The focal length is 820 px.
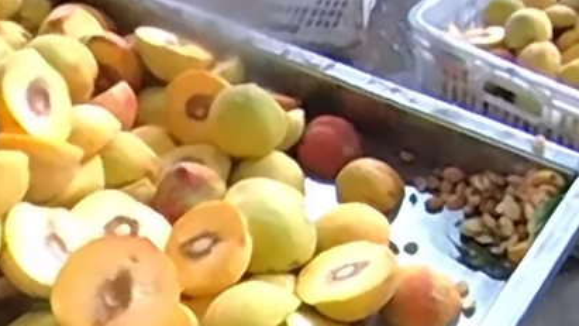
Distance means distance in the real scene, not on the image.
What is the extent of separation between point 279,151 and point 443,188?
0.139 m

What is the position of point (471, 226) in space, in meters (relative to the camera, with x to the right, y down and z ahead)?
(0.142, 0.049, 0.632)

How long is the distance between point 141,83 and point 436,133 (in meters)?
0.266

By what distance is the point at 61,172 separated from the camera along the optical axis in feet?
1.935

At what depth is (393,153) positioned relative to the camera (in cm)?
73.2

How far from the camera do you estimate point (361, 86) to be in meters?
0.707

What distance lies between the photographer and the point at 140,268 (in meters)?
0.508

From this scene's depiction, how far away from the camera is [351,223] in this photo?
24.61 inches

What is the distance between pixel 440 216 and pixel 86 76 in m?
0.310

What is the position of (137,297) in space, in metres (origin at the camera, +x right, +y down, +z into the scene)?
(-0.087, 0.079, 0.502)

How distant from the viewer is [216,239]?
560mm

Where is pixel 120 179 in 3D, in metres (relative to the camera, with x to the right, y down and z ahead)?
(-0.123, 0.014, 0.650)

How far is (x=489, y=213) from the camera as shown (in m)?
0.633

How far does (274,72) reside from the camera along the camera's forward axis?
0.766 m

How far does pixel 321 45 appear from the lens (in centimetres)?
149.4
